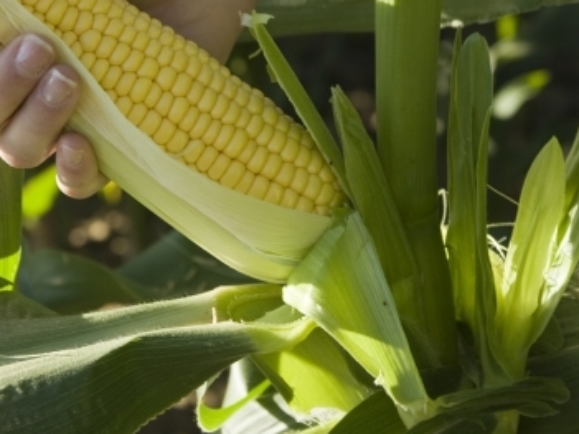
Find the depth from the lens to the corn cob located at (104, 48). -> About 64.0 centimeters.
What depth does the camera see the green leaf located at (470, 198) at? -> About 63.7 centimeters.
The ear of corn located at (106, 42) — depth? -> About 64.0 centimeters.
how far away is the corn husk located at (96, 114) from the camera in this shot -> About 64.3 centimeters.
